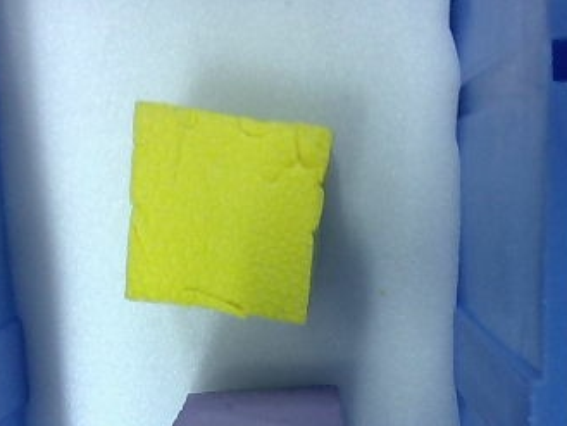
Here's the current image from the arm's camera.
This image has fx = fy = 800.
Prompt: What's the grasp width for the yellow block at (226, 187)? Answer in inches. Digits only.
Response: 2.2

